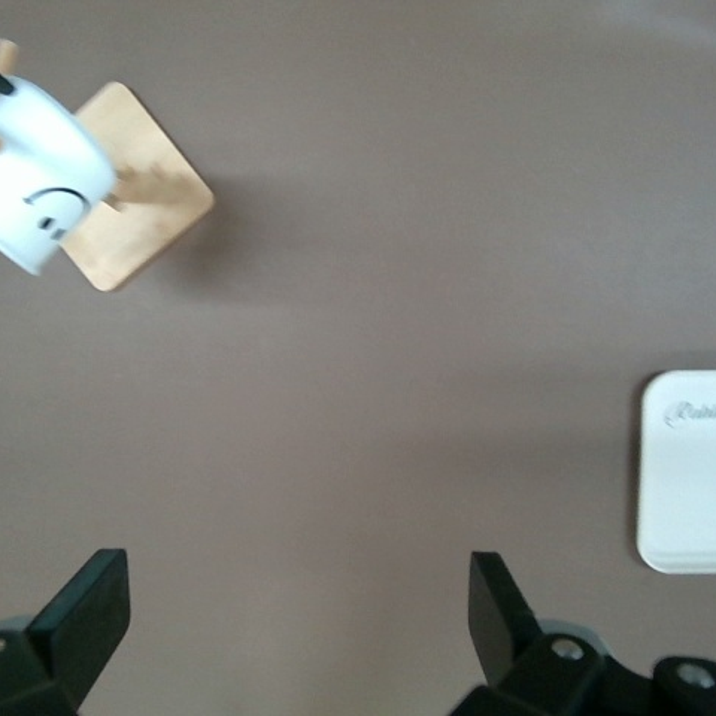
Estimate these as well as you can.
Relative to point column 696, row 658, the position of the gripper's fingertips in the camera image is higher.
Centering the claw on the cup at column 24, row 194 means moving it 170 millimeters to the left and 145 millimeters up.
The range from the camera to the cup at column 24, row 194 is 331 millimeters.
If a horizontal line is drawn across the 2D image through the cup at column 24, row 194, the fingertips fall below it.
